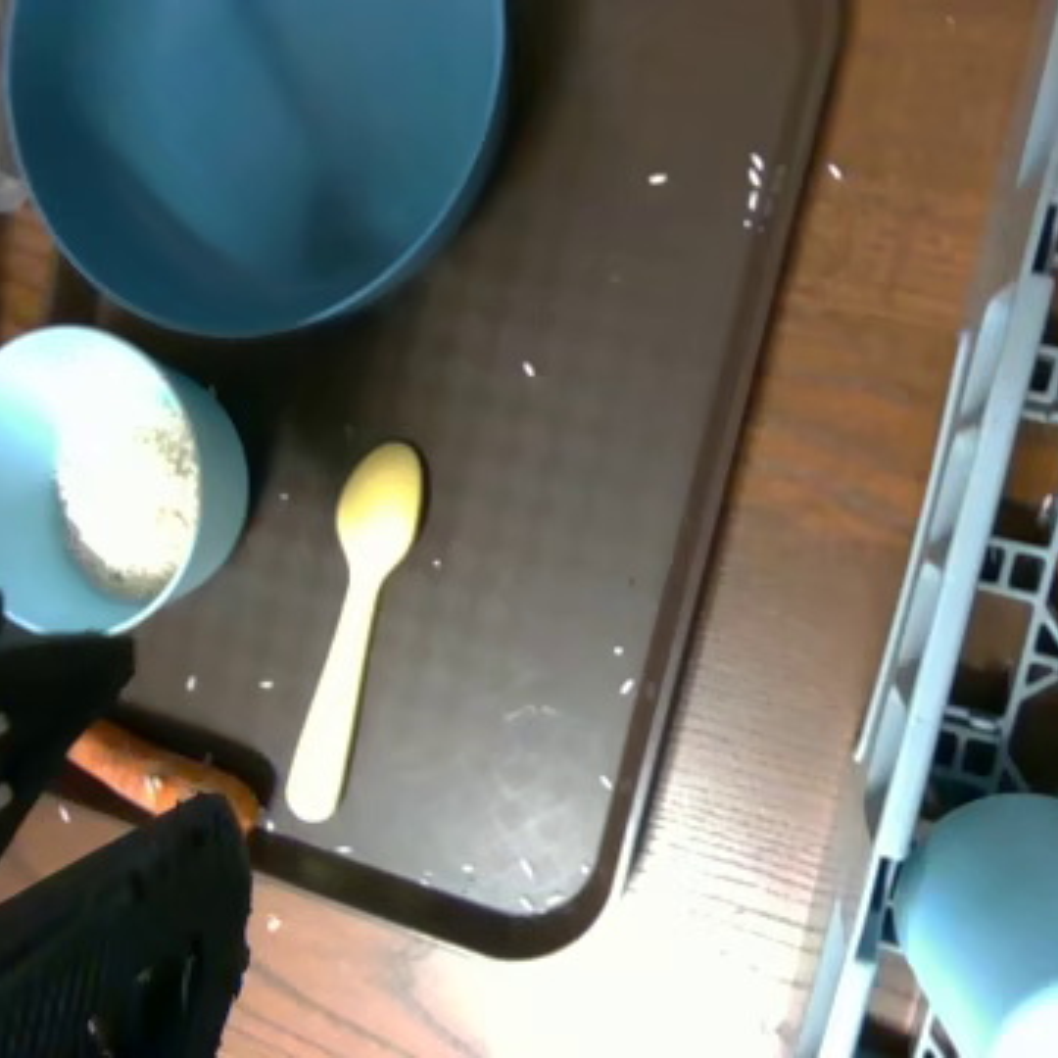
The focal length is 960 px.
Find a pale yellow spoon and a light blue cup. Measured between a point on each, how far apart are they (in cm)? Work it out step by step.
Pale yellow spoon: at (383, 498), depth: about 37.9 cm
Light blue cup: at (69, 377), depth: about 37.9 cm
Gap in the image plane: about 13.6 cm
Depth gap = 37.9 - 37.9 = 0.0 cm
Total distance = sqrt(gap in the image plane^2 + depth gap^2) = sqrt(13.6^2 + 0.0^2) = 13.6 cm
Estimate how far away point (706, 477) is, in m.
0.359
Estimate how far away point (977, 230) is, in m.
0.338
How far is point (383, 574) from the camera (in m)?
0.383
